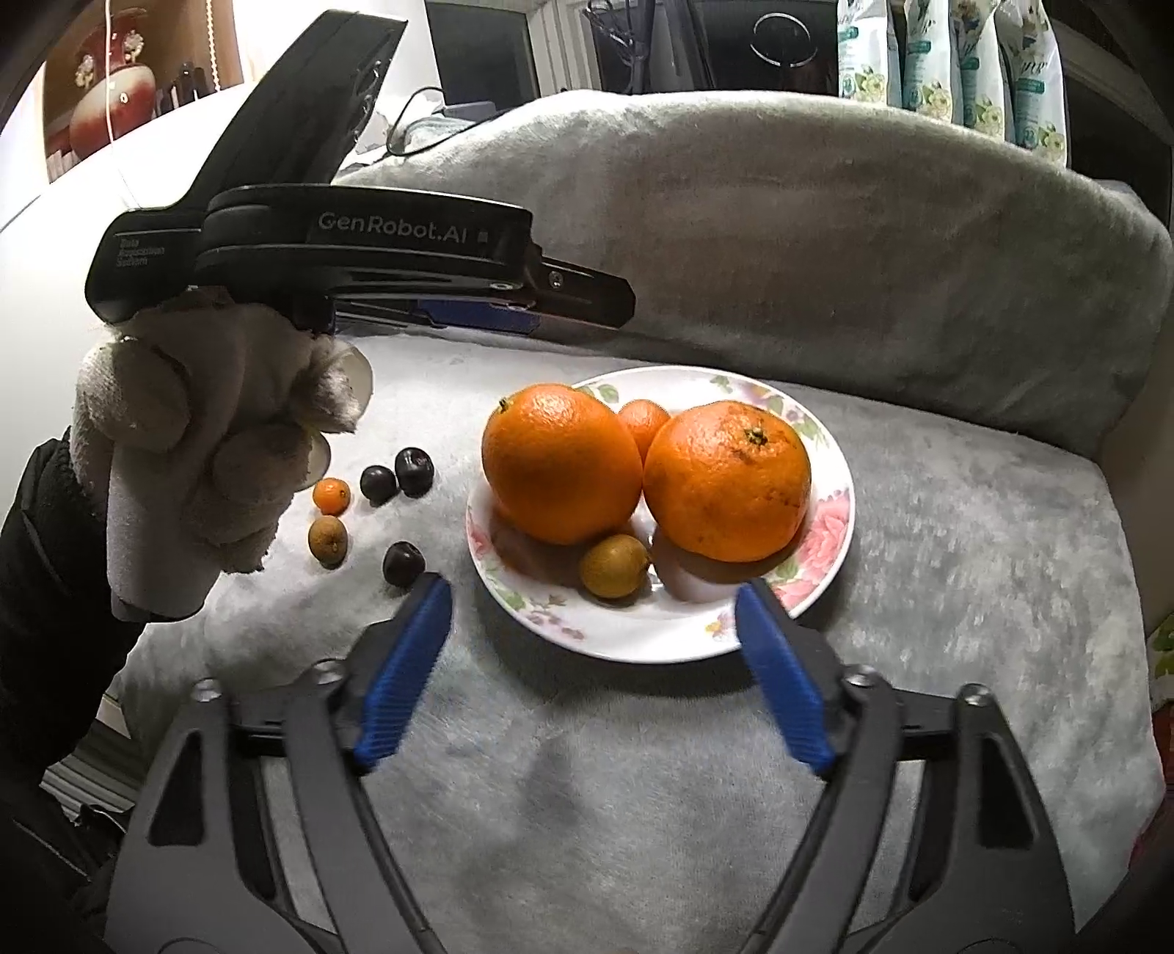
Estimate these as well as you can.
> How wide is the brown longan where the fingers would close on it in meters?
approximately 0.03 meters
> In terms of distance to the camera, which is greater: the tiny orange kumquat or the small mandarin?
the tiny orange kumquat
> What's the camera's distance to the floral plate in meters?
approximately 0.15 meters
